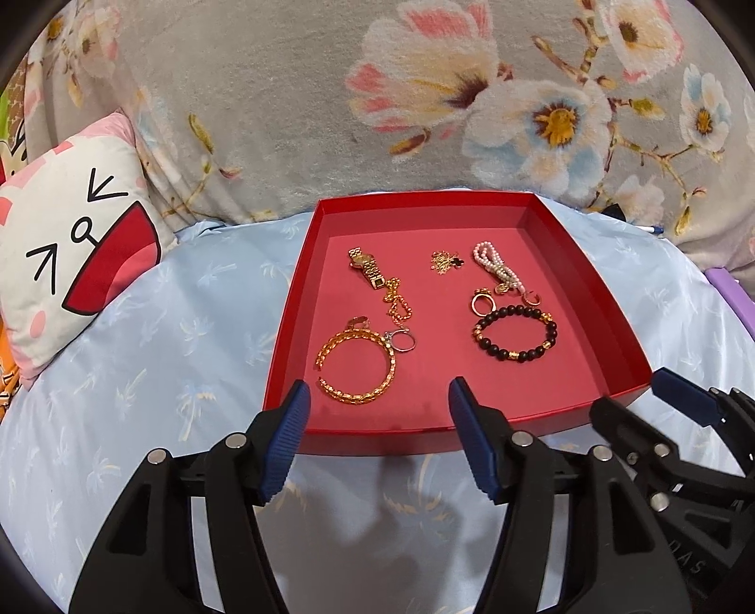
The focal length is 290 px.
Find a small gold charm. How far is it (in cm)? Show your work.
Location: (446, 260)
Opposite edges: (431, 262), (464, 262)
Apparent size = 464 - 431 = 33 px
True size ≈ 3.2 cm
Depth = focal length · true size / apparent size = 290 · 3.2 / 33 = 28.1 cm
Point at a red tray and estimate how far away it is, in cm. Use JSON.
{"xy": [590, 284], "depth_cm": 19.5}
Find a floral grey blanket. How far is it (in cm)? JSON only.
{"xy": [425, 95], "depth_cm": 27.1}
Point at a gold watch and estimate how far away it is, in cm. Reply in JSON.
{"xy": [366, 265], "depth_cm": 26.8}
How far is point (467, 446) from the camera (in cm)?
8.7
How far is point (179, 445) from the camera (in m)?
0.158
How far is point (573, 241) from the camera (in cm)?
21.5
